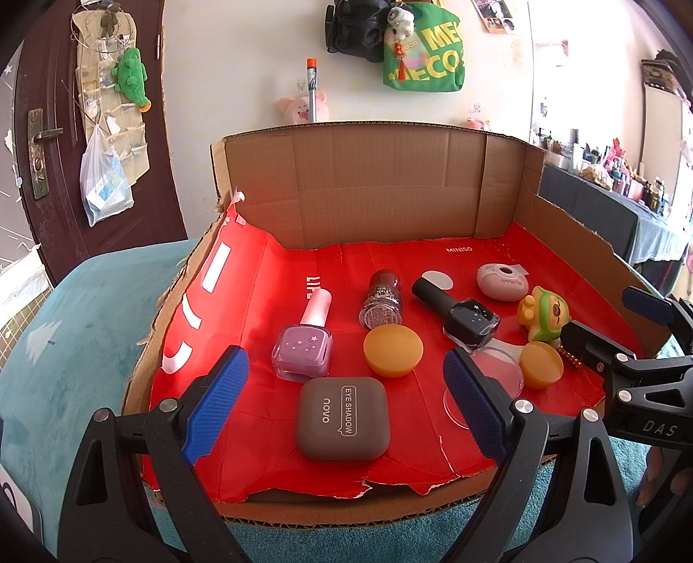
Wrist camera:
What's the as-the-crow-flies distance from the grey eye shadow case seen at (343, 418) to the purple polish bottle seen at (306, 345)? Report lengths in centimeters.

5.4 centimeters

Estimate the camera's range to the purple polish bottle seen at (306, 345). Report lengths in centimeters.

16.1 centimeters

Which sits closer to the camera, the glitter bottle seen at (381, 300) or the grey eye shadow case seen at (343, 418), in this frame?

the grey eye shadow case

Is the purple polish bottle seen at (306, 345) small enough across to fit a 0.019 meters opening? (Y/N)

N

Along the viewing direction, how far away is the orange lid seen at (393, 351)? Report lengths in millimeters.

156 millimeters

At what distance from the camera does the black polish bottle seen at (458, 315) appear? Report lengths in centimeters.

17.6 centimeters

